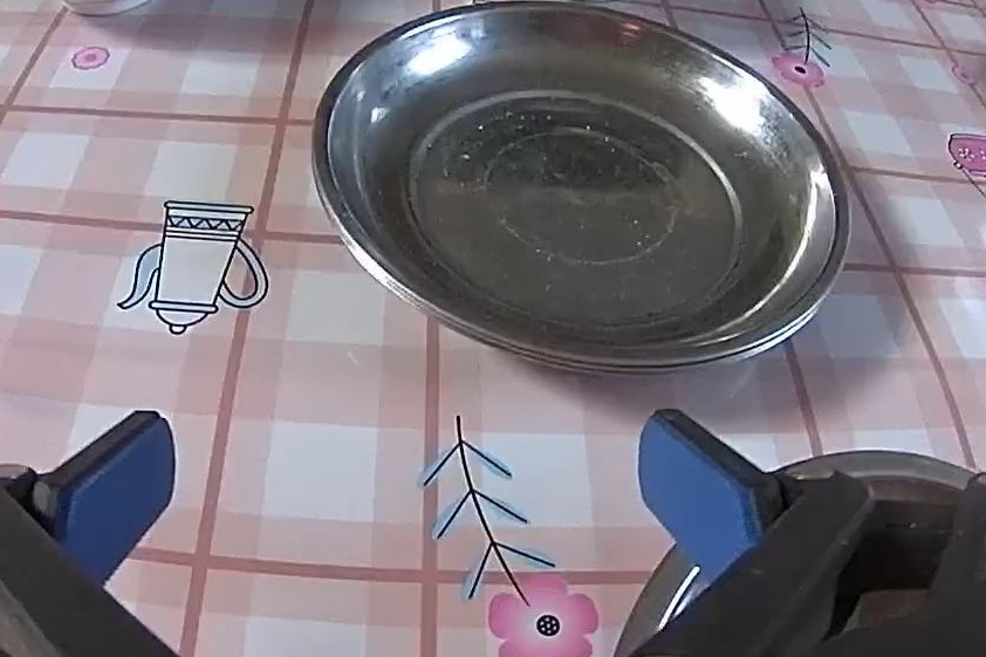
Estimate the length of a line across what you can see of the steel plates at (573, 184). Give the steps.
True size ≈ 20.9 cm
Endpoints: (316, 113), (841, 259)
Size in pixels = √((841 − 316)² + (259 − 113)²) = 545 px
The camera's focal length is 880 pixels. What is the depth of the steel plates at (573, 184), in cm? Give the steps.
Distance from the camera = focal length × true size / size in pixels = 880 × 20.9 / 545 = 33.7 cm
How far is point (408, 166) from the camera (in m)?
0.358
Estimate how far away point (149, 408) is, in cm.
27.7
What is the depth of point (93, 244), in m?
0.326
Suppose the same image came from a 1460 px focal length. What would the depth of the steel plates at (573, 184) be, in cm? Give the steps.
Distance from the camera = focal length × true size / size in pixels = 1460 × 20.9 / 545 = 56.0 cm
